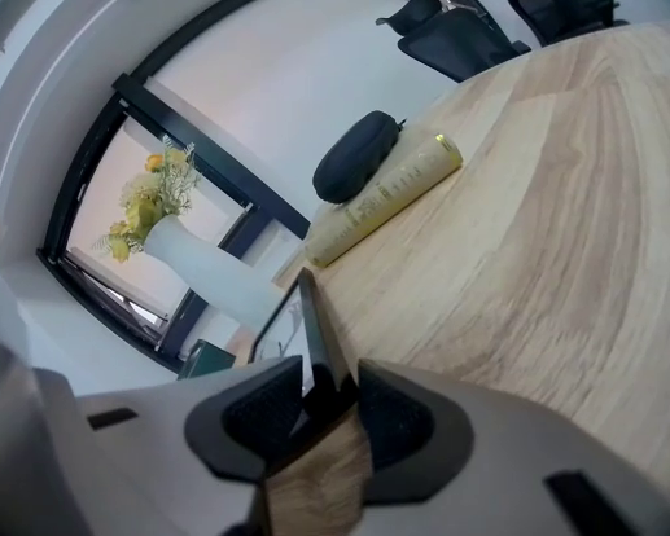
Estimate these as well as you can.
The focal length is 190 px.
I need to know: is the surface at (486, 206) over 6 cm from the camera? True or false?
True
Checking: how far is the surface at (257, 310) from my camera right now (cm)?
28 cm
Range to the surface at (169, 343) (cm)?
73 cm
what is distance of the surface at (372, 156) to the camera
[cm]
21 cm
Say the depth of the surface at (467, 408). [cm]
5 cm
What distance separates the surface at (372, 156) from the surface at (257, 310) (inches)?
10 in
